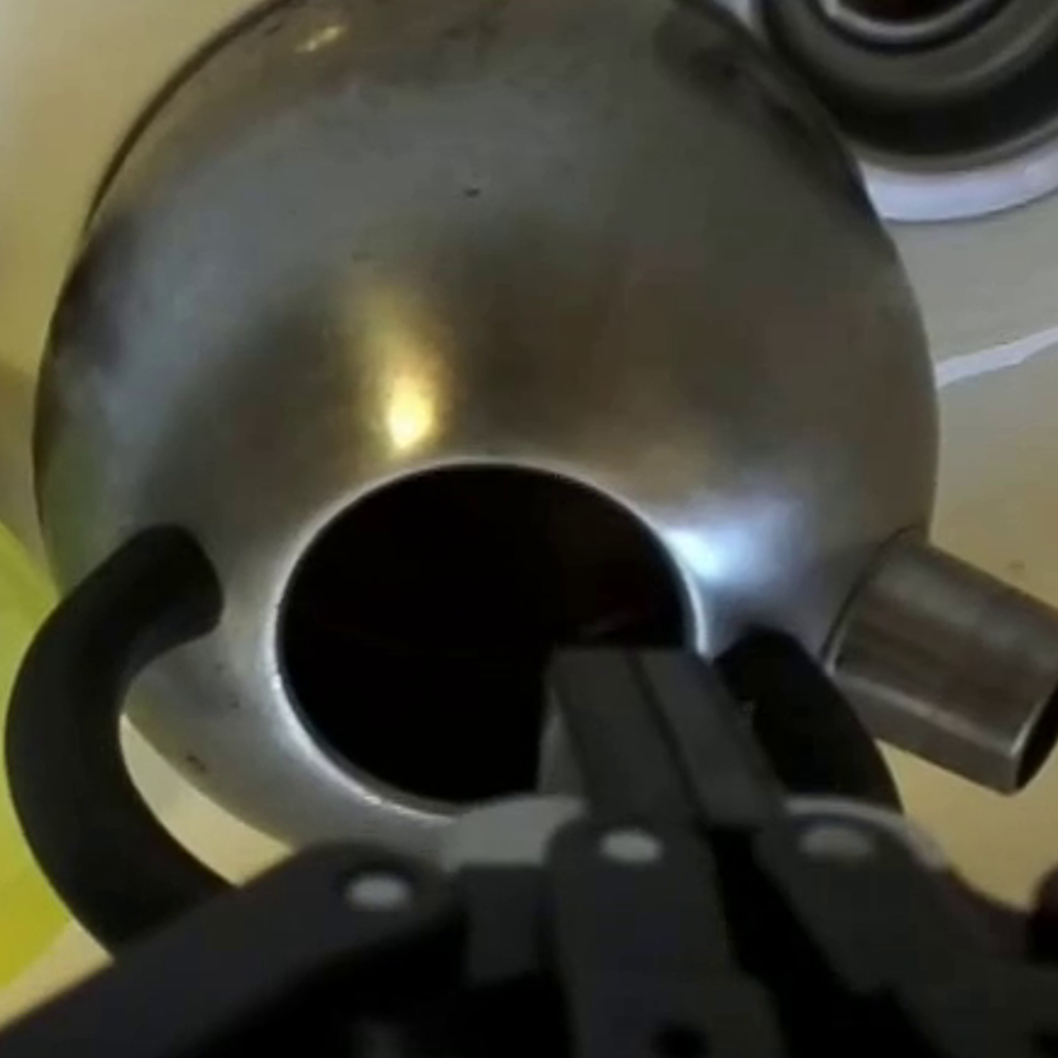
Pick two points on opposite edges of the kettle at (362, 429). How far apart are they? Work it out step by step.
Real span ≈ 17.7 cm
Edge pixels: (37, 485), (923, 333)
Span in pixels = √((923 - 37)² + (485 - 333)²) = 899 px
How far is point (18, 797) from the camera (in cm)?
27.3
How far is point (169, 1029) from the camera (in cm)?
10.4
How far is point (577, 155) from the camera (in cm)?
31.9
